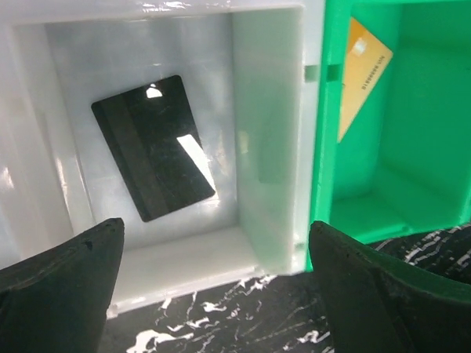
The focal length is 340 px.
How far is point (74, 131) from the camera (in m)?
0.192
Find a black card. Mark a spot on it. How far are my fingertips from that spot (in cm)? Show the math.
Where the fingertips would meet: pixel (214, 229), depth ≈ 14.9 cm
Black card: pixel (143, 116), depth ≈ 19.9 cm
Ahead = object depth - fingertip depth = 19.9 - 14.9 = 5.0 cm
Right of the fingertips ≈ -4.2 cm
Down from the fingertips ≈ -6.0 cm
Straight-line distance = √(ahead² + right² + down²) = √(5.0² + (-4.2)² + (-6.0)²) = 8.9 cm
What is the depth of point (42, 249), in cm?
13.4
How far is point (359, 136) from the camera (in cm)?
25.4
